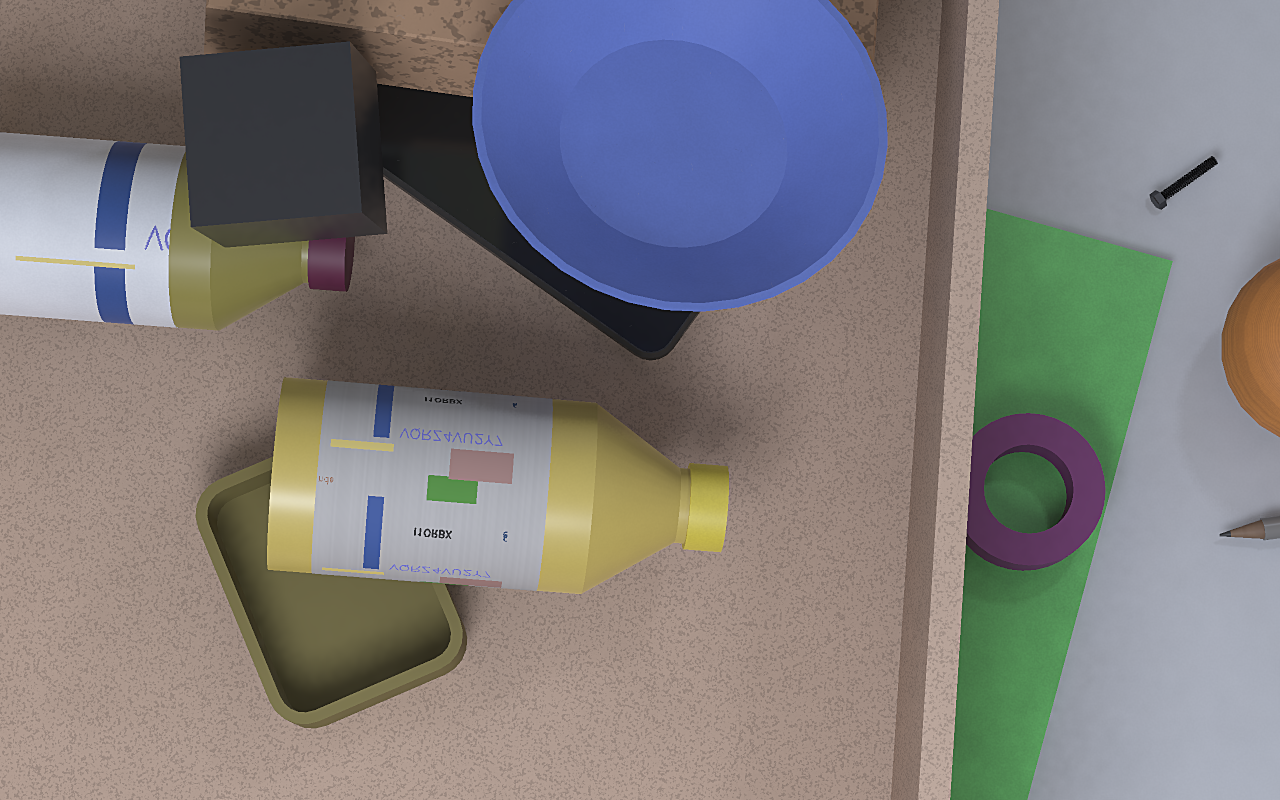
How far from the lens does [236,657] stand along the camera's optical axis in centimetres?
113.3

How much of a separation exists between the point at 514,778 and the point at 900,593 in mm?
154

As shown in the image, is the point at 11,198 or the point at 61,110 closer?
the point at 11,198

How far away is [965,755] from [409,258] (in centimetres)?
27.1

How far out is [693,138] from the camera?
1.070 meters

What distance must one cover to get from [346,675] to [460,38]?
0.233 metres

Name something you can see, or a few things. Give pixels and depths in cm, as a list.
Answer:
- bottle (133, 241): 109.2 cm

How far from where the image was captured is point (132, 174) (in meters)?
1.099

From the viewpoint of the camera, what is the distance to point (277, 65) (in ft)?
3.412

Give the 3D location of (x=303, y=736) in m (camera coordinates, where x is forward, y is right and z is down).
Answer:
(1.129, -0.121, 0.121)

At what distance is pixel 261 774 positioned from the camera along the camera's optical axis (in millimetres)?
1127

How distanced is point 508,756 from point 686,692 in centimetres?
6.8

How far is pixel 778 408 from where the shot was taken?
1147mm

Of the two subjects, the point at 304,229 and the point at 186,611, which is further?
the point at 186,611

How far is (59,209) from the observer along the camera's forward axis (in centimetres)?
109.3

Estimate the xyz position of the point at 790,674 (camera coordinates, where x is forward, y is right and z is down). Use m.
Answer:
(1.132, 0.054, 0.099)

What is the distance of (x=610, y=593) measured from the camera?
1.137m
